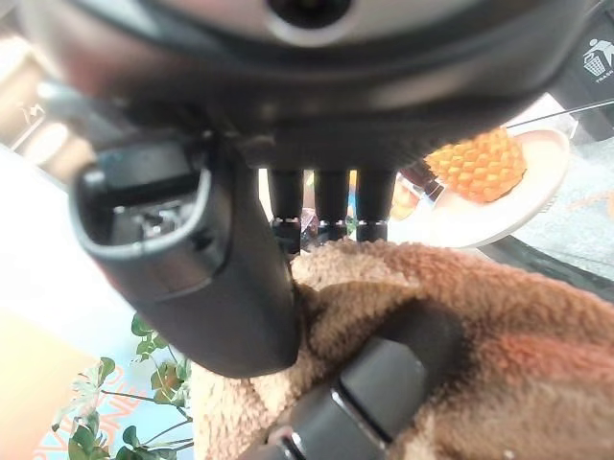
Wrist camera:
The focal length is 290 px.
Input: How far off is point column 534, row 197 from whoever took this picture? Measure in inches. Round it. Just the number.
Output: 14
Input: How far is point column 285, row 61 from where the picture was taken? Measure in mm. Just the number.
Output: 44
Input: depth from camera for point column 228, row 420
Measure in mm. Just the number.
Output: 97
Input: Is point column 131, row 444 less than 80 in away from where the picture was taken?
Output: Yes.
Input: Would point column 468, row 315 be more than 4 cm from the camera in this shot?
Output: Yes.
